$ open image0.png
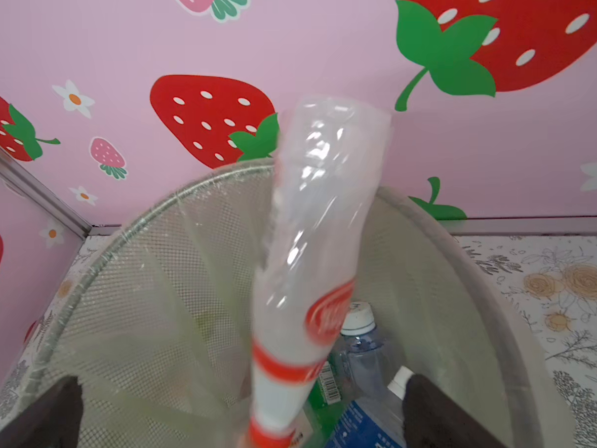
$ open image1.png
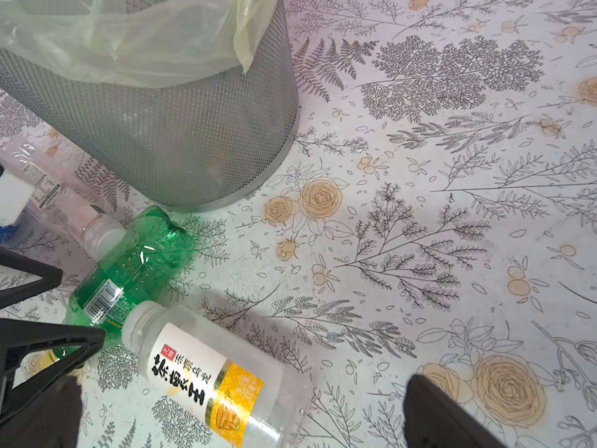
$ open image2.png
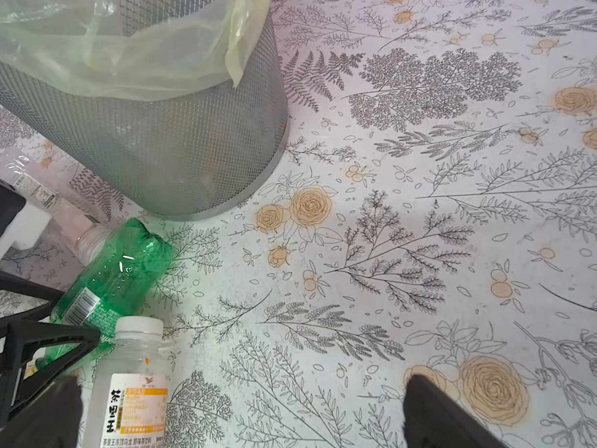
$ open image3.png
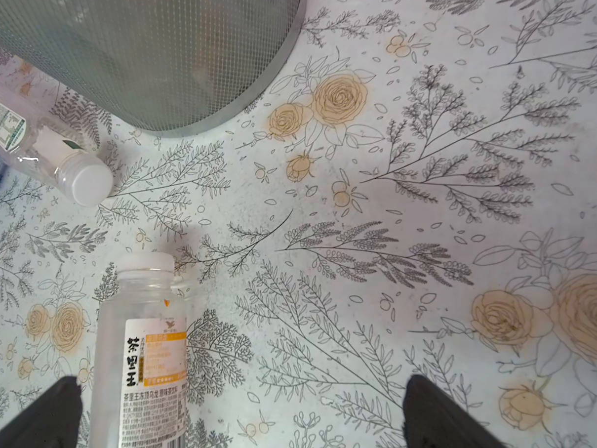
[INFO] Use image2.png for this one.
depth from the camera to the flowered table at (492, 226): 29.7 centimetres
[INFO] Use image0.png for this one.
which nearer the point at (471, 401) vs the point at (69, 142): the point at (471, 401)
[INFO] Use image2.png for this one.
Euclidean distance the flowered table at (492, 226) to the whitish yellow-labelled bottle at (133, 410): 30.3 centimetres
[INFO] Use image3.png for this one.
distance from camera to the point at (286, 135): 25.4 centimetres
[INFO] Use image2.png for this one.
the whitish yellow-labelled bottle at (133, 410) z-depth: 22.5 centimetres
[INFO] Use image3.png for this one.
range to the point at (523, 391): 19.1 centimetres
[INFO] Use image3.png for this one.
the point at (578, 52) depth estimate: 21.9 centimetres
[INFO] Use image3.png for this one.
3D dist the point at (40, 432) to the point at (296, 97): 24.1 centimetres
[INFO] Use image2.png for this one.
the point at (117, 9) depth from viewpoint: 13.2 centimetres
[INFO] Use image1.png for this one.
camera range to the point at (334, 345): 27.1 centimetres
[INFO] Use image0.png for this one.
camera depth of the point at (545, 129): 39.0 centimetres
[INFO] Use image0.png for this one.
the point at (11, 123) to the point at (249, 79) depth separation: 11.7 centimetres
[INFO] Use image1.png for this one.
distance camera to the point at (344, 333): 27.4 centimetres
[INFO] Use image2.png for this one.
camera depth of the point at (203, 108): 22.1 centimetres
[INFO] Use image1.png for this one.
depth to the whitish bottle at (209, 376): 21.9 centimetres
